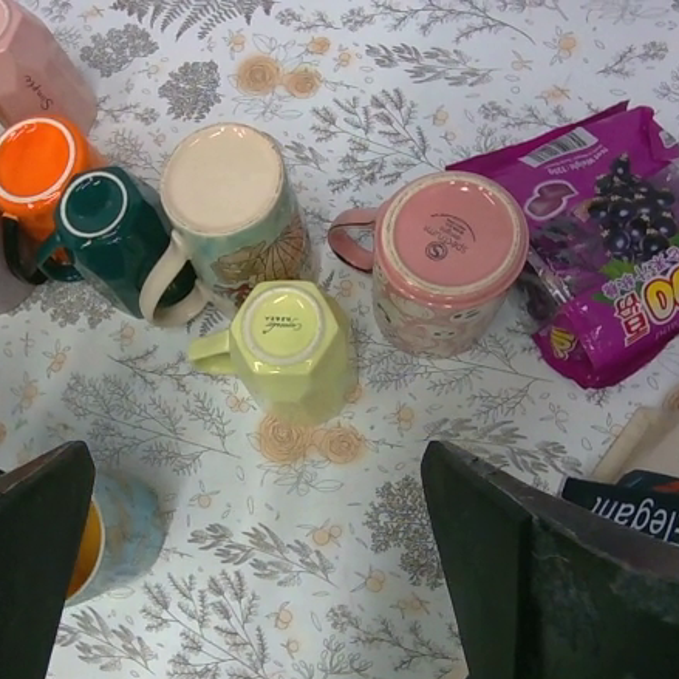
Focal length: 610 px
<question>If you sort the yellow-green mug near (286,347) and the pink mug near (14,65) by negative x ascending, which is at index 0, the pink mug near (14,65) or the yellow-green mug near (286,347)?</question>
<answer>The yellow-green mug.</answer>
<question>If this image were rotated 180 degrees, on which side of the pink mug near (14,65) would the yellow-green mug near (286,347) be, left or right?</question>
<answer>Left.</answer>
